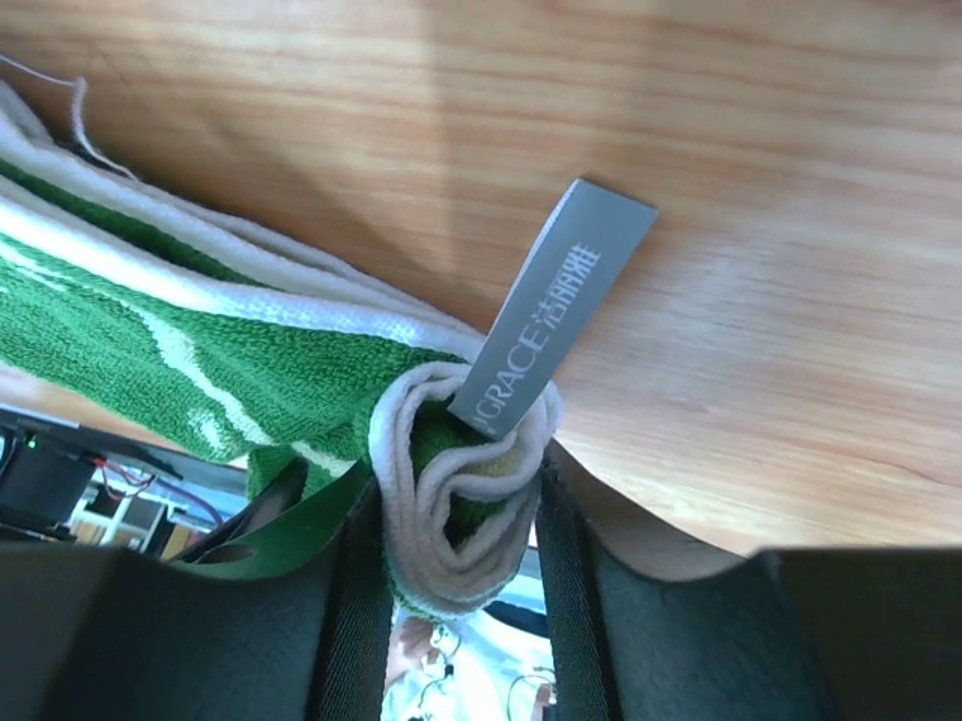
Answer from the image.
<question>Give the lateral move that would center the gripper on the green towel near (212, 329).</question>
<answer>Should be 0.048 m to the left.</answer>
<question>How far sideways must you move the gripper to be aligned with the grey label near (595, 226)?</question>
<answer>Approximately 0.018 m to the right.</answer>
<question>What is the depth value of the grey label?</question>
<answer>Maybe 0.082 m.</answer>
